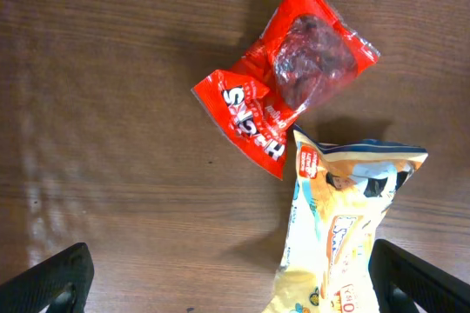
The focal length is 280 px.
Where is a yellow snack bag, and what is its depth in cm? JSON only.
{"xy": [352, 175], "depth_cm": 24.6}
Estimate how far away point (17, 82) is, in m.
0.275
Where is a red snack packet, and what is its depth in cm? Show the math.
Pixel: (311, 55)
Edge pixels: (231, 139), (341, 22)
Size in the image = √((341 − 231)² + (139 − 22)²) = 161 px
Actual size ≈ 13.9 cm
Distance from the camera = focal length × actual size / size in the image = 280 × 13.9 / 161 = 24.2 cm
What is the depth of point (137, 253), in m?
0.313
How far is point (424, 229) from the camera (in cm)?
31.8
